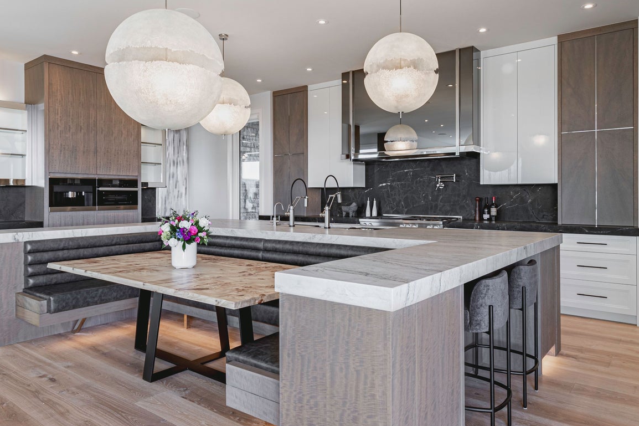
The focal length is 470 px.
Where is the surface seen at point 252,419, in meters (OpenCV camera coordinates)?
(-0.34, 1.04, 2.43)

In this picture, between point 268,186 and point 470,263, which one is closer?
point 470,263

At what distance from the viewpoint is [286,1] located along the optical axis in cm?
385

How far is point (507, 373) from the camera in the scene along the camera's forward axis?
228 cm

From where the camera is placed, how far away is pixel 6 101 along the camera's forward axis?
18.1 ft

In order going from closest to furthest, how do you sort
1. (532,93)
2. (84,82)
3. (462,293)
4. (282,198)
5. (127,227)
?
(462,293) < (127,227) < (532,93) < (84,82) < (282,198)

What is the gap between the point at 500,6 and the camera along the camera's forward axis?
3923mm

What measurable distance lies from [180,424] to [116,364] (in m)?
1.06

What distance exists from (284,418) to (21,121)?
552 cm

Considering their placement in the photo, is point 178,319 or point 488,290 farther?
point 178,319

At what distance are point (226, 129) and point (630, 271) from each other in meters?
3.74

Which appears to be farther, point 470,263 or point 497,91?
point 497,91

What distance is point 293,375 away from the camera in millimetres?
1634

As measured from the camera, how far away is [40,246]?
3643 millimetres

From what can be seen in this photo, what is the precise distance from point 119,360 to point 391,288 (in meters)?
2.58

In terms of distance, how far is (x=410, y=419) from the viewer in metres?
1.54

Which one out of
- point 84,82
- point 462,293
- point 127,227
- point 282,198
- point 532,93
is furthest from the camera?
point 282,198

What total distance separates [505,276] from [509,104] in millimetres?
3420

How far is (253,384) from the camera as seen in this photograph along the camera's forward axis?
6.40 ft

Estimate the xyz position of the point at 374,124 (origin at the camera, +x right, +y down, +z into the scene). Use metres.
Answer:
(0.69, -1.10, 5.79)

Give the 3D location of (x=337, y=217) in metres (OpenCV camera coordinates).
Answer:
(0.25, 0.05, 6.49)

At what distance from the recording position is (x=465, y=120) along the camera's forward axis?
502 centimetres

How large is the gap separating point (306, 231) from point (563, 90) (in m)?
3.12
